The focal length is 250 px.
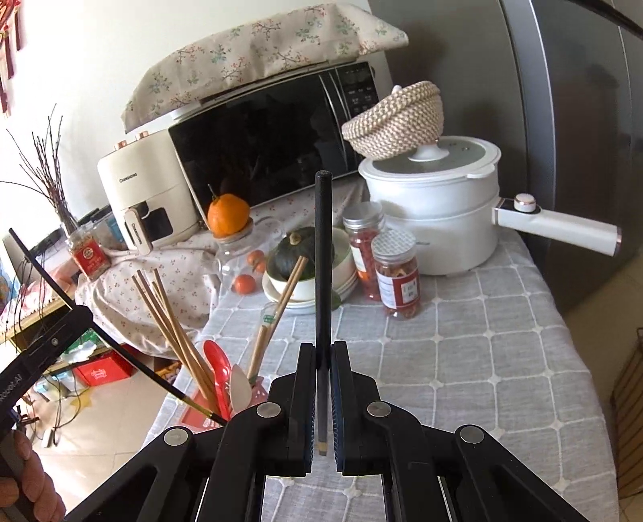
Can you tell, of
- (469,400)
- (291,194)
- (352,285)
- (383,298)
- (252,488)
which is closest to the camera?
(252,488)

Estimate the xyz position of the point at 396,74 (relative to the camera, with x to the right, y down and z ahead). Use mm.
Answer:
(217, -573, 703)

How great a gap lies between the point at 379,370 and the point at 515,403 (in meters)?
0.179

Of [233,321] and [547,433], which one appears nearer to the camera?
[547,433]

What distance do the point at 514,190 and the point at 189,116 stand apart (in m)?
0.692

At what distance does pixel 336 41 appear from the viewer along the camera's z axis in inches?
18.13

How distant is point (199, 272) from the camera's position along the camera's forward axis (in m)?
0.673

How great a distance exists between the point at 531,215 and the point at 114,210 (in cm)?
90.3

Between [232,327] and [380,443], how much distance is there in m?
0.477

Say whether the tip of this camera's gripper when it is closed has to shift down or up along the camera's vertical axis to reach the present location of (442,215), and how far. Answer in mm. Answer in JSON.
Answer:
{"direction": "up", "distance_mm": 113}

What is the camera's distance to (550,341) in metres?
0.290

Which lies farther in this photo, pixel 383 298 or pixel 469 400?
pixel 383 298

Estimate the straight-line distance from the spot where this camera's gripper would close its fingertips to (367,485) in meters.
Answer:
0.217

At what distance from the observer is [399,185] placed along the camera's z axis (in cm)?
38.5

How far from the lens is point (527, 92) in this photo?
1.149 ft

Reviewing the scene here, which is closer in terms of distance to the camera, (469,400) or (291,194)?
(469,400)

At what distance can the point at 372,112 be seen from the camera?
374 millimetres

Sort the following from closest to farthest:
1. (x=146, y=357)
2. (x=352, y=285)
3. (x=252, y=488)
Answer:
(x=252, y=488) < (x=352, y=285) < (x=146, y=357)

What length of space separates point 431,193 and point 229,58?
46.0 centimetres

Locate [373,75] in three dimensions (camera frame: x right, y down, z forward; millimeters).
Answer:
(111, -424, 534)

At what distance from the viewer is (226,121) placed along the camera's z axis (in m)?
0.530

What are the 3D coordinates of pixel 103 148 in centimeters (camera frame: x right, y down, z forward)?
(-72.6, -40.2, 71.5)

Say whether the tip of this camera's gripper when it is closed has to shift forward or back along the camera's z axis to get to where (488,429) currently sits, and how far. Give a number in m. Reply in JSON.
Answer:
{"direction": "forward", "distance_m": 0.114}

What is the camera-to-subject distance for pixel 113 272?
657mm

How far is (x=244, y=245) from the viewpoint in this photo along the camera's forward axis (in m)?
0.550

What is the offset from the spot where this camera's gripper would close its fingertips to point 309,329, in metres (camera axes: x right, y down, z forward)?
(-0.021, 0.056, 0.324)

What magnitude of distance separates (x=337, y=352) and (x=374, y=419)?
4.0cm
